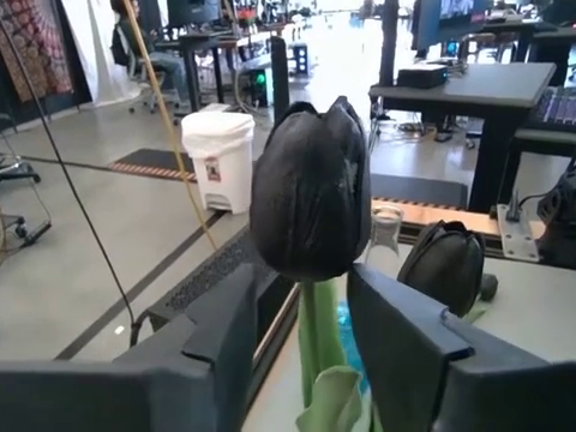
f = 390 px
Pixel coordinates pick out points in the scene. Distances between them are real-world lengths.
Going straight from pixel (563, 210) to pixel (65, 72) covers 5.83 m.
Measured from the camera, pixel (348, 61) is 4.96 m away.
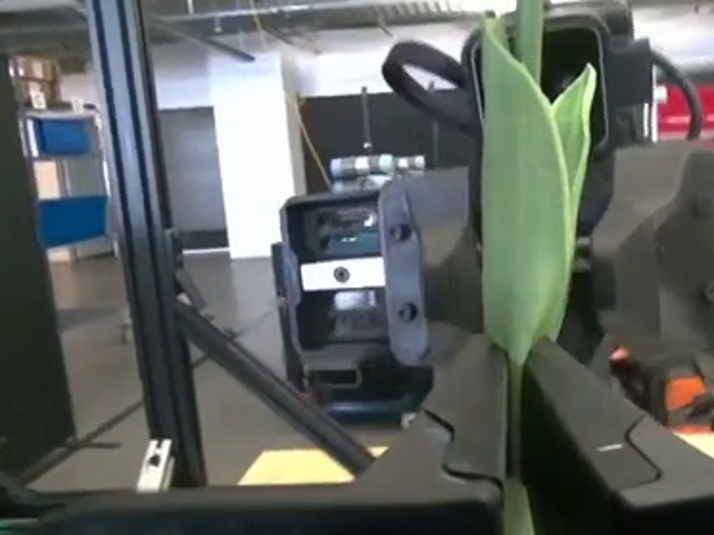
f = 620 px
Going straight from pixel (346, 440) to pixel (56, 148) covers 3.75 m.
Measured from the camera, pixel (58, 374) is 2.97 m away.
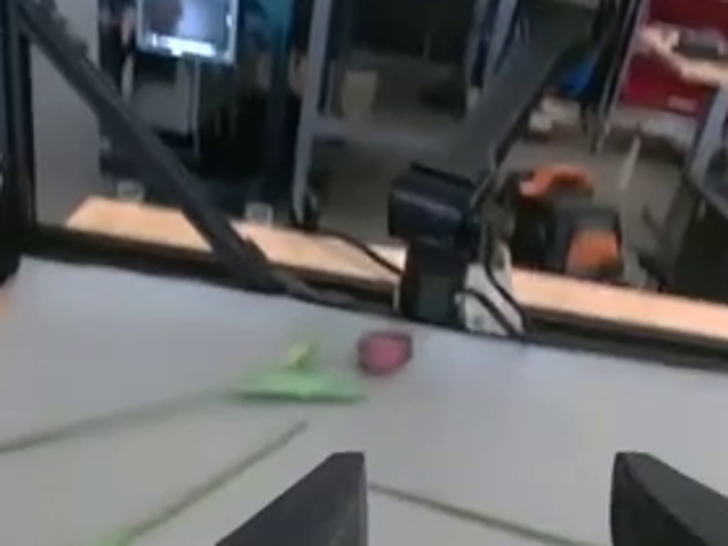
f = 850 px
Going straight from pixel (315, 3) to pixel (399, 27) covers 0.46 m.
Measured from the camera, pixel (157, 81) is 2.78 m away.
